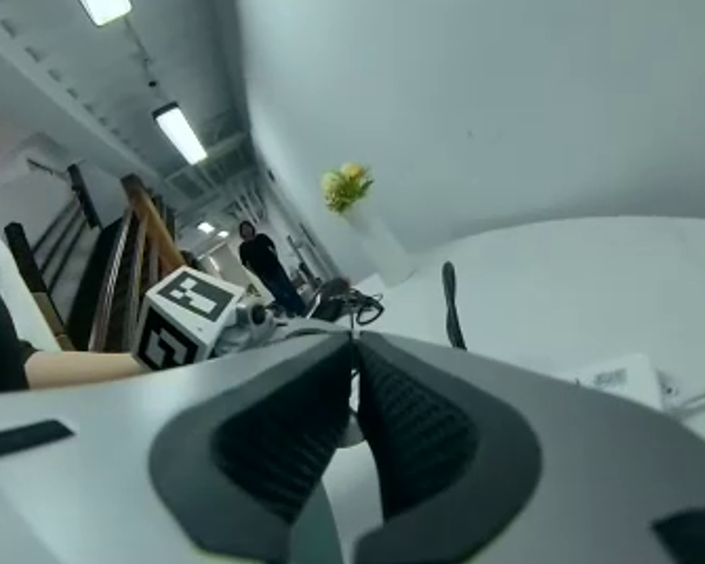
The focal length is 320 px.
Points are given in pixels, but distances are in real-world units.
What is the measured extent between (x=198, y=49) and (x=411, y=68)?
84.58 inches

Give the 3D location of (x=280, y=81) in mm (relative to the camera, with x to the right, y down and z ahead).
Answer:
(-357, -944, 1287)

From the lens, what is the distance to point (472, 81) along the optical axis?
46.8 centimetres

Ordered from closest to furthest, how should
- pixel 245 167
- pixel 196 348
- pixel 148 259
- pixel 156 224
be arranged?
pixel 196 348, pixel 148 259, pixel 156 224, pixel 245 167

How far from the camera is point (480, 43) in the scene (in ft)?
1.296

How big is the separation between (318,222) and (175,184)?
2225 millimetres

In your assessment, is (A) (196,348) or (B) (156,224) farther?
(B) (156,224)

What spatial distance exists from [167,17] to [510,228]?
2.204 m

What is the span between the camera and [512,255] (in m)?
0.534

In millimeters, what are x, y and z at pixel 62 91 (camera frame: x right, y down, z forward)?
(-1840, -1016, 1300)

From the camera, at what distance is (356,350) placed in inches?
4.67

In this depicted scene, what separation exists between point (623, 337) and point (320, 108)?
1.193 metres

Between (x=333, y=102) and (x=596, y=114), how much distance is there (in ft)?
2.905

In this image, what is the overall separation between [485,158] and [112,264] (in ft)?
6.281

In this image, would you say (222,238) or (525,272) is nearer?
(525,272)

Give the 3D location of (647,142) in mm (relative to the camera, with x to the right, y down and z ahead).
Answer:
(392, -151, 298)

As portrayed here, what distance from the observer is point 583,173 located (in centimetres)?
41.6

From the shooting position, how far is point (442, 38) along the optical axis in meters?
0.446

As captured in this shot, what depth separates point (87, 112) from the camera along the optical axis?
1640 mm

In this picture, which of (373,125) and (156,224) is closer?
(373,125)

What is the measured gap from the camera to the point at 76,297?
3200mm

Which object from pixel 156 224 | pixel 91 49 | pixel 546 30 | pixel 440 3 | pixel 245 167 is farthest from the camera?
pixel 245 167

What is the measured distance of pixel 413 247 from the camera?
121.5 centimetres
